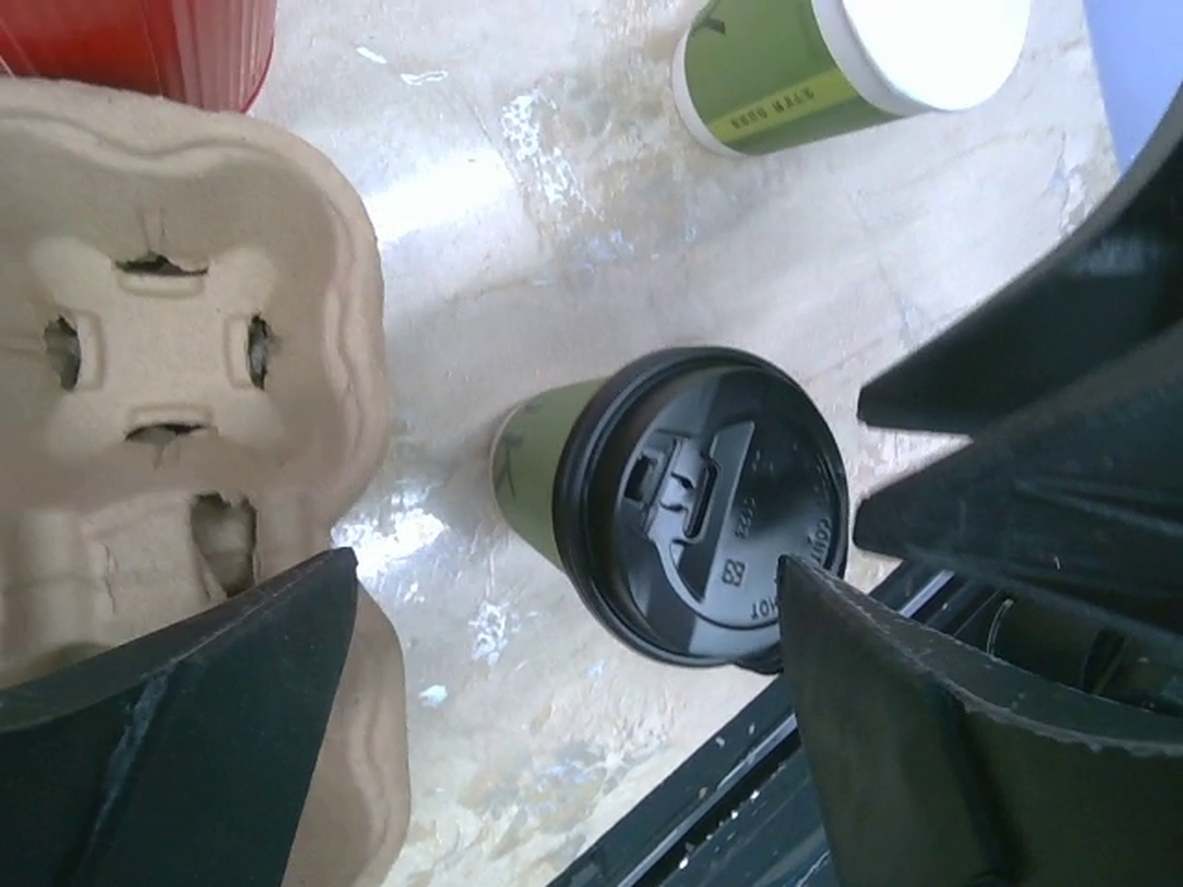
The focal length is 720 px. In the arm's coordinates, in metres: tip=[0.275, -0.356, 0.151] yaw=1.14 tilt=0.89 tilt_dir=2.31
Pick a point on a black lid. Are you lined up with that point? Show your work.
Black lid: at (699, 472)
Spot straight below the gripper: (415, 497)
Error right in the picture ≈ 0.047 m
Error up in the picture ≈ 0.017 m
Picture right, in the arm's axes = (cos(yaw), sin(yaw)) = (cos(1.14), sin(1.14)) = (0.418, 0.909)
Picture up, in the arm's axes = (-sin(yaw), cos(yaw)) = (-0.909, 0.418)
Move = error right × picture right + error up × picture up = 0.047 × (0.418, 0.909) + 0.017 × (-0.909, 0.418) = (0.004, 0.050) m
Target = tip + move = (0.275, -0.356) + (0.004, 0.050) = (0.279, -0.306) m
Distance to move = √(0.004² + 0.050²) = 0.050 m
Lined up (within 0.02 m)? 0.050 ≥ 0.02, so no
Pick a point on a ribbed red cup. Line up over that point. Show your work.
Ribbed red cup: at (198, 54)
Spot straight below the gripper: (415, 497)
Error right in the picture ≈ -0.067 m
Error up in the picture ≈ 0.115 m
Picture right, in the arm's axes = (cos(yaw), sin(yaw)) = (cos(1.14), sin(1.14)) = (0.418, 0.909)
Picture up, in the arm's axes = (-sin(yaw), cos(yaw)) = (-0.909, 0.418)
Move = error right × picture right + error up × picture up = -0.067 × (0.418, 0.909) + 0.115 × (-0.909, 0.418) = (-0.133, -0.013) m
Target = tip + move = (0.275, -0.356) + (-0.133, -0.013) = (0.142, -0.369) m
Distance to move = √((-0.133)² + (-0.013)²) = 0.134 m
Lined up before the move (within 0.02 m)? 0.134 ≥ 0.02, so no
